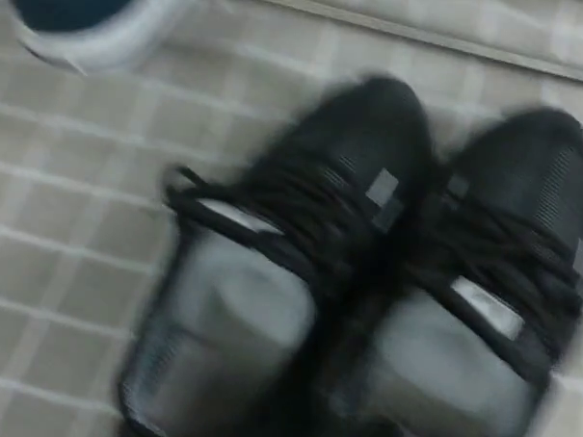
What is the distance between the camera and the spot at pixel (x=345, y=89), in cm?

49

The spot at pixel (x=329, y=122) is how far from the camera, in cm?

46

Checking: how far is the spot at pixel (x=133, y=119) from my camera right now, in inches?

21

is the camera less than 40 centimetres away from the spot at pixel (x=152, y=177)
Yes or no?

no

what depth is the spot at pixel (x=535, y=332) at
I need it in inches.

14

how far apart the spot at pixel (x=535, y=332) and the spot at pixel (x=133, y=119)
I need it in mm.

292

